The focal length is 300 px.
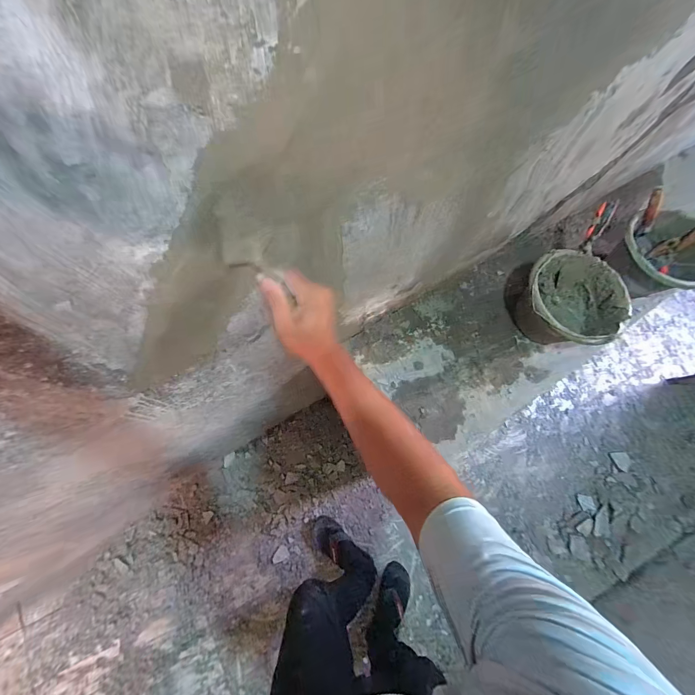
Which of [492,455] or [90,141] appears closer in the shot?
[90,141]

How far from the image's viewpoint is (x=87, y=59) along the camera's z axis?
180mm

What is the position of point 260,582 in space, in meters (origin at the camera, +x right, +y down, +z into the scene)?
(-0.338, 0.913, 1.172)

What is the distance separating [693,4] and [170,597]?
6.499ft

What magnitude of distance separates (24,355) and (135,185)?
9.39 inches

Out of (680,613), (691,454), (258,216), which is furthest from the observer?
(691,454)

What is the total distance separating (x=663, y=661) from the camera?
2.725ft

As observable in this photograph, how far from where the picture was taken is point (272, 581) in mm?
1166

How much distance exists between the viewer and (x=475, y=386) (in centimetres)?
83.5

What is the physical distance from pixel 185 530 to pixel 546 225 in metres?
1.71

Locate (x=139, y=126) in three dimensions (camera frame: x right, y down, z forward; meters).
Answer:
(-0.151, -0.161, 0.219)

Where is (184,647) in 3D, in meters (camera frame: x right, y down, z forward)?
(-0.593, 1.089, 1.094)

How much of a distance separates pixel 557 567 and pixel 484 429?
85.8 centimetres

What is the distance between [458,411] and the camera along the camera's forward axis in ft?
2.64

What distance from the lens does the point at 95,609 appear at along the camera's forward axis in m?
1.12

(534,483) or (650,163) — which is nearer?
(650,163)

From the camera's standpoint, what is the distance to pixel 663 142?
917 millimetres

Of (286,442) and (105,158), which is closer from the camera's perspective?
(105,158)

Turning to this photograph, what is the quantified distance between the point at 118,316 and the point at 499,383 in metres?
0.86

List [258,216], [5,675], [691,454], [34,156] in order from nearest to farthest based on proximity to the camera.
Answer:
[34,156] → [258,216] → [5,675] → [691,454]

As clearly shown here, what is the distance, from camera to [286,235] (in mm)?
392

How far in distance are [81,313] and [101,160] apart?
0.17 metres

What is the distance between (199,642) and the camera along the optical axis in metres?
1.10
